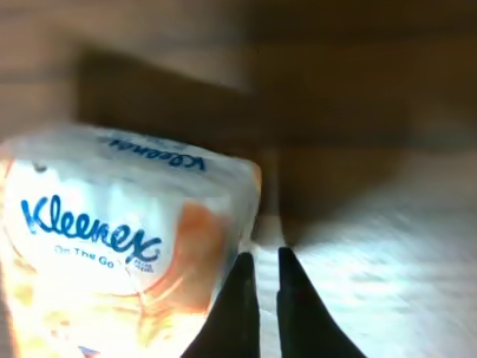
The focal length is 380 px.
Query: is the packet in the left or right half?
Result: Left
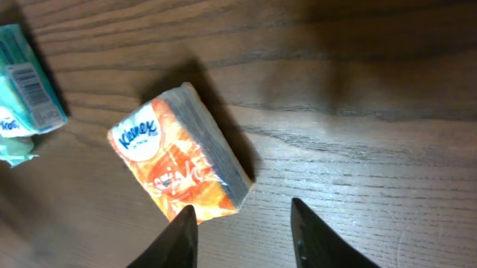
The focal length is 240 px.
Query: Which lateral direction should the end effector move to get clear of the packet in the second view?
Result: Right
